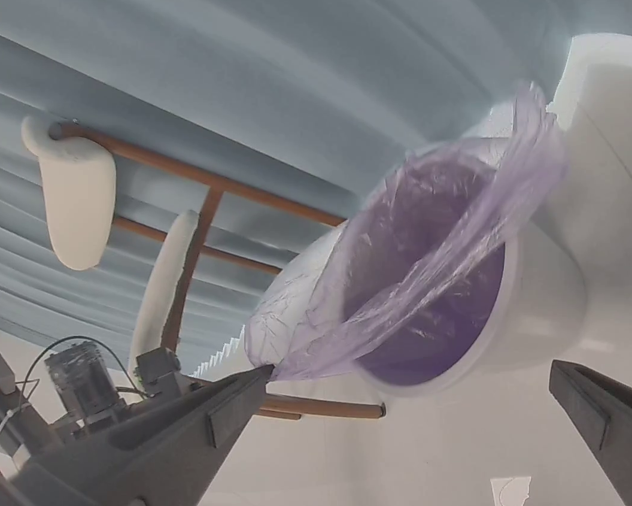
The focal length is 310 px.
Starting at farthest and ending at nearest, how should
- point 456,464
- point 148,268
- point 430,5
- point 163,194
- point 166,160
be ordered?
point 148,268
point 163,194
point 166,160
point 456,464
point 430,5

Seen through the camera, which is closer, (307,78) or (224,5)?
(224,5)

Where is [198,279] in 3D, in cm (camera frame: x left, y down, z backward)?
(36.2, 8.4, -98.0)

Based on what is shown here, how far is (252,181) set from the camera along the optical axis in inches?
26.18

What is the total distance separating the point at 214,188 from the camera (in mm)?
634

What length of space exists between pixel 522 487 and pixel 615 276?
1.016ft

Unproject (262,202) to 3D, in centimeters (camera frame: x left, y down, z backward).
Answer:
(11.7, -10.6, -68.1)

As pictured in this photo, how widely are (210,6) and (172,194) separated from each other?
513 millimetres

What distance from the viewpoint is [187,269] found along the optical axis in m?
0.590

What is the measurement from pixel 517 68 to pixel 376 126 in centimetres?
28.8

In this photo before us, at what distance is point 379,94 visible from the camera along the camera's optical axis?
40.1cm

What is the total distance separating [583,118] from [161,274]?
0.700 meters

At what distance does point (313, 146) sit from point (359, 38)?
22.8 cm

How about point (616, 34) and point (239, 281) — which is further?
point (239, 281)

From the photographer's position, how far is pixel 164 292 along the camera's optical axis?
466 mm

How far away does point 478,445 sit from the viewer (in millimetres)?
379

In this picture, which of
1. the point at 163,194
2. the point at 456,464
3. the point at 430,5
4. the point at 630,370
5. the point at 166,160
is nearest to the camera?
the point at 630,370

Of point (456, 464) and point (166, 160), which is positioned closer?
point (456, 464)

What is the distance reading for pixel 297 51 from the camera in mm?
354

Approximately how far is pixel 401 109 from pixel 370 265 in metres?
0.245

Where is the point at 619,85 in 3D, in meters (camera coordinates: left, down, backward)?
(-0.438, -0.252, -0.275)

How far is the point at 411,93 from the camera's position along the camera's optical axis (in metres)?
0.416

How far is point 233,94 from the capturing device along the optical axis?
0.494 meters
